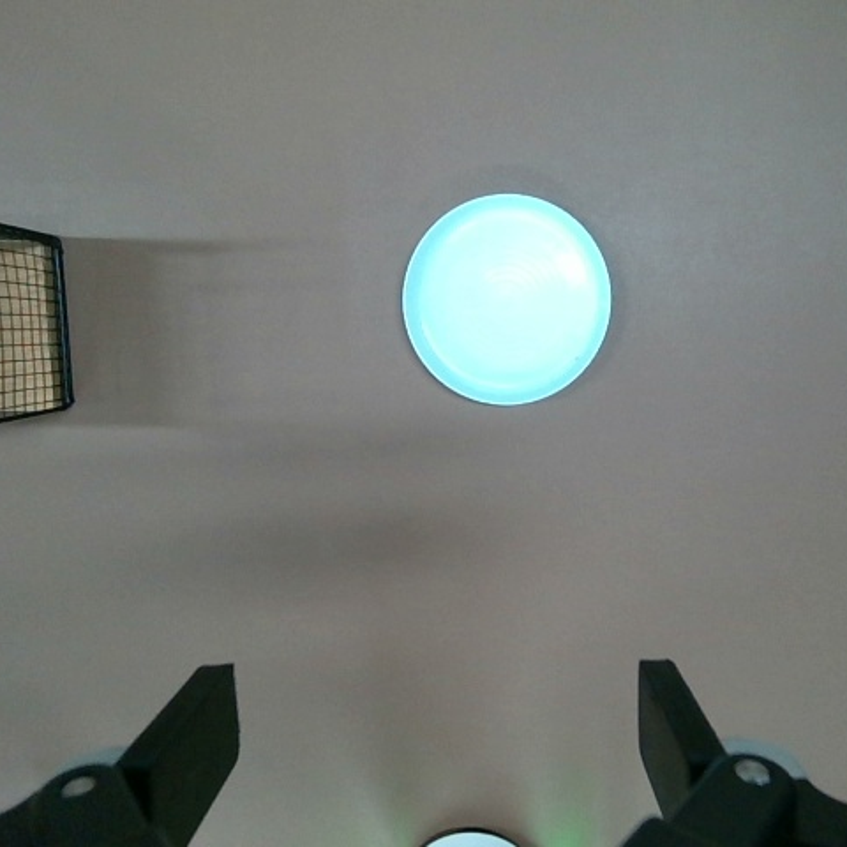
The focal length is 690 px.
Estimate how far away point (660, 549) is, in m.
0.655
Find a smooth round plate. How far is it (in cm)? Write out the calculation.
Position in the image: (507, 286)
Edges: (506, 194), (506, 404)
Size in the image = 404 − 194 = 210 px
True size ≈ 18.6 cm
Depth = focal length × true size ÷ size in the image = 690 × 18.6 ÷ 210 = 61.1 cm
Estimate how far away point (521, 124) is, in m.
0.597
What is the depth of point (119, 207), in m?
0.615
